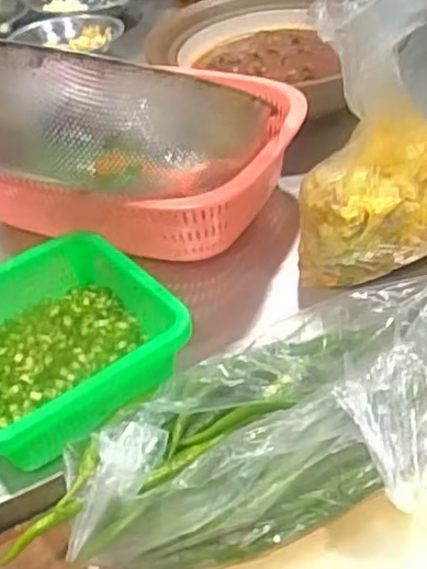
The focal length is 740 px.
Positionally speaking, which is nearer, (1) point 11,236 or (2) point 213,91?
(2) point 213,91

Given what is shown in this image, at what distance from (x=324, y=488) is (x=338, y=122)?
0.553 meters

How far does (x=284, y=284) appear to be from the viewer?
0.683 meters

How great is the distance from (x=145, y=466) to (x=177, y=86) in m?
0.290

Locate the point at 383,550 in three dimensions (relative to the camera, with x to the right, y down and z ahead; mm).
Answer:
(104, 162, 438)

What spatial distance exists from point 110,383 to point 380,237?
0.257 m

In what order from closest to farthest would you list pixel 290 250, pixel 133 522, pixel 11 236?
pixel 133 522 → pixel 290 250 → pixel 11 236

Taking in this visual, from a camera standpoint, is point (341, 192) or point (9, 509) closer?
point (9, 509)

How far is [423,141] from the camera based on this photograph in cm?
63.4

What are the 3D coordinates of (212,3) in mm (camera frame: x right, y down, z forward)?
(0, -405, 1079)

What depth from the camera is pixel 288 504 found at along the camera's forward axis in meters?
0.451

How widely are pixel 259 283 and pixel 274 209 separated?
131 mm

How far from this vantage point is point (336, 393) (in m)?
0.454

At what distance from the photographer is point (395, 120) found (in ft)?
2.087

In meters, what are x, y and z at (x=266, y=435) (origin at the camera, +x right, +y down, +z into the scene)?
(0.031, 0.089, 0.432)

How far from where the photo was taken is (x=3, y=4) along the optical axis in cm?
130.1

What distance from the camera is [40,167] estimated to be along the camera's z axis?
635 mm

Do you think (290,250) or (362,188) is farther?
(290,250)

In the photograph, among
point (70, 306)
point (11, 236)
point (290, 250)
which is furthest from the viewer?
point (11, 236)

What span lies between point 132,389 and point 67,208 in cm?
22.9

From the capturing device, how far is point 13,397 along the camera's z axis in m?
0.582

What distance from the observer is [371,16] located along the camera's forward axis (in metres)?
0.500

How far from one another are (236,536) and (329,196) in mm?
298
